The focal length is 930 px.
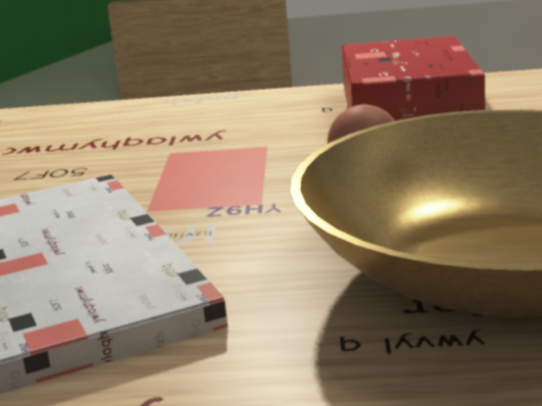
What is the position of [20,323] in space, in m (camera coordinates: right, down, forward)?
(-0.084, 0.041, 0.310)

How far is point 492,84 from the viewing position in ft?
1.861

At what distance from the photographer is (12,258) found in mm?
359

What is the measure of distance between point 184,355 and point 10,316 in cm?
6.2

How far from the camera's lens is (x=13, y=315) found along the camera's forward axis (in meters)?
0.316

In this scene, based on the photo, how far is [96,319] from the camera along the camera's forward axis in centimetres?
30.9

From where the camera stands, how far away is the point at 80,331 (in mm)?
303

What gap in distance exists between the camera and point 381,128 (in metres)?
0.390

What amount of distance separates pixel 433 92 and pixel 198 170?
5.11 inches

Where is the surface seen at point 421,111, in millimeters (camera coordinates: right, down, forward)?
(79, -48, 491)

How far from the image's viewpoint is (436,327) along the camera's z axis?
1.015 feet

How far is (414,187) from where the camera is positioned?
386mm
